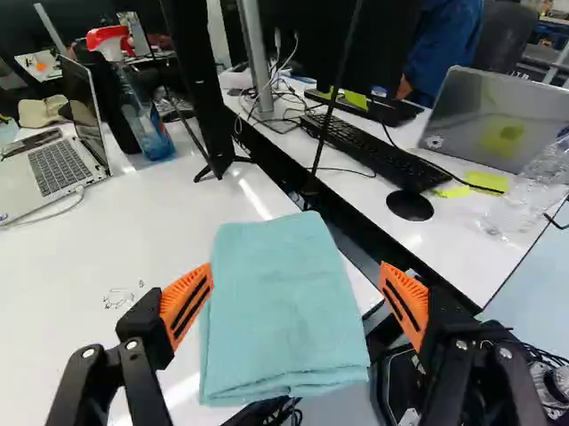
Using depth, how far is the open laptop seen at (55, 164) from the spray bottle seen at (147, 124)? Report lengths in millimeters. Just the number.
271
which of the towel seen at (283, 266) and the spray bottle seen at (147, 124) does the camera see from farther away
spray bottle
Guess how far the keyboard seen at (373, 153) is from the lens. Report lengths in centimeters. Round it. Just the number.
52
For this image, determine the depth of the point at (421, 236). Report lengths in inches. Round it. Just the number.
15
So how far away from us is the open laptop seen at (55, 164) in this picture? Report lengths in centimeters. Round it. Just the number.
52
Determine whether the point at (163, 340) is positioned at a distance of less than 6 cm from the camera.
no
